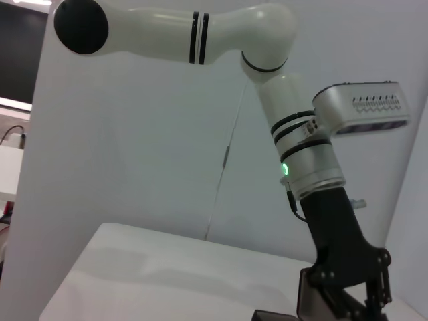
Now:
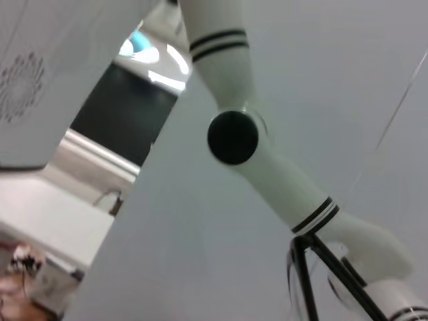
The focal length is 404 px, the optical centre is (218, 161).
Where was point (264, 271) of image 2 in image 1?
[193, 150]
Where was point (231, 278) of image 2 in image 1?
[165, 165]
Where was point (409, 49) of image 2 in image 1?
out of view
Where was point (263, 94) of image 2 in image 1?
out of view
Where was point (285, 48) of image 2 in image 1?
out of view
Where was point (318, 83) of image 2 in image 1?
out of view
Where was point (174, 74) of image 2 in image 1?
out of view
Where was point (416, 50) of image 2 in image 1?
out of view
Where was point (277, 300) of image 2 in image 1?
[212, 172]
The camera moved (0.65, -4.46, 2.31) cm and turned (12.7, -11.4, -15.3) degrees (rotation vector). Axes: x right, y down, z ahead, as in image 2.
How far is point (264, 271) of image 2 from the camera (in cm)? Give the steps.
Match in image 1: (193, 150)
Lens distortion: small
With the camera's turn undone = (193, 150) rotated by (-12.7, 11.4, 15.3) degrees = (265, 245)
Disparity in y = 245 - 271 = -26 px
Pixels from centre = 245 - 161 = 84 px
Depth = (focal length · move down - pixels from centre · move ahead) / disparity = (404 · (-4.46) - 84 · 2.31) / (-26) = (-1801.84 - 194.04) / (-26) = -1995.88 / (-26) = 76.8 cm
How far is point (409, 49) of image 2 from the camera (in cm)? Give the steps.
Match in image 1: out of view, so can't triangulate
Depth ≈ 74.4 cm
